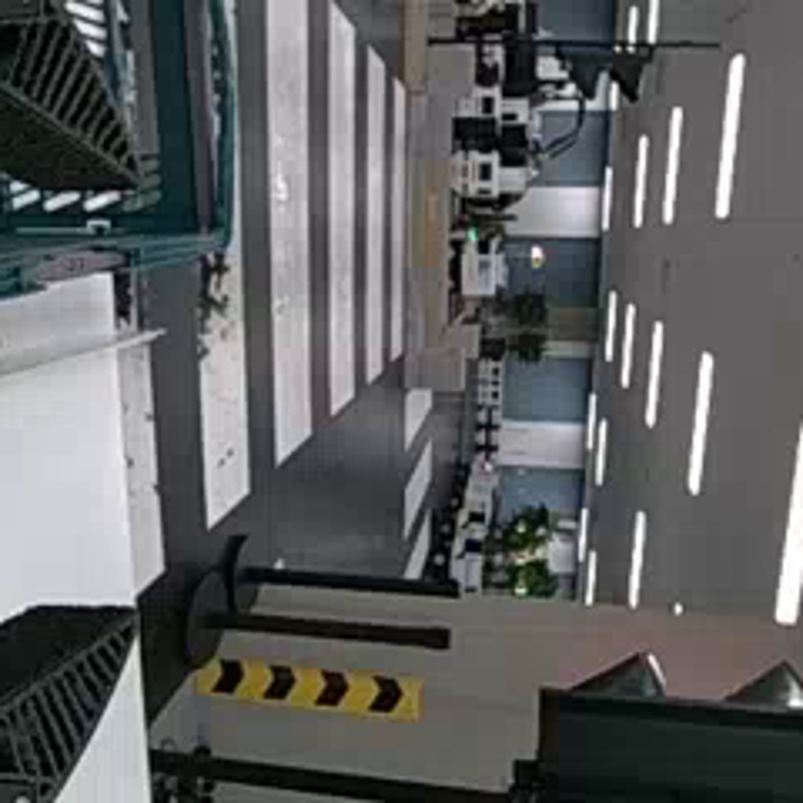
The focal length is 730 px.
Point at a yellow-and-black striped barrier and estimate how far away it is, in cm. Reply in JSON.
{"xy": [289, 687], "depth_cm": 249.3}
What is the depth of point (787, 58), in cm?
464.0
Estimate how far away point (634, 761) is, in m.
1.619
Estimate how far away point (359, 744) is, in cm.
251.1
